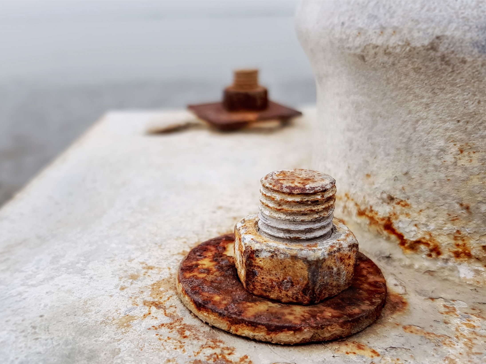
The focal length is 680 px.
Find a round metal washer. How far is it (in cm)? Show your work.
Position in the image: (268, 315)
Edges: (177, 286), (377, 315)
Apparent size = √((377 − 177)² + (315 − 286)²) = 202 px
Real size ≈ 6.9 cm
Distance = focal length × real size / apparent size = 680 × 6.9 / 202 = 23.2 cm
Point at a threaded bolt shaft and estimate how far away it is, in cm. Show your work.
Position in the image: (296, 204)
Edges: (259, 212), (335, 197)
Apparent size = √((335 − 259)² + (212 − 197)²) = 77 px
Real size ≈ 2.6 cm
Distance = focal length × real size / apparent size = 680 × 2.6 / 77 = 23.0 cm
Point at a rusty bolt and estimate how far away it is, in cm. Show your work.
Position in the image: (295, 241)
Edges: (294, 302), (296, 169)
Apparent size = √((296 − 294)² + (302 − 169)²) = 133 px
Real size ≈ 4.5 cm
Distance = focal length × real size / apparent size = 680 × 4.5 / 133 = 23.0 cm
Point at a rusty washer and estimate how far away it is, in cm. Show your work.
Position in the image: (285, 268)
Edges: (177, 283), (369, 259)
Apparent size = √((369 − 177)² + (283 − 259)²) = 193 px
Real size ≈ 6.6 cm
Distance = focal length × real size / apparent size = 680 × 6.6 / 193 = 23.3 cm
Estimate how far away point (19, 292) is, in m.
0.254
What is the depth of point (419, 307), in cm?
23.9
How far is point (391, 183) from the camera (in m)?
0.260
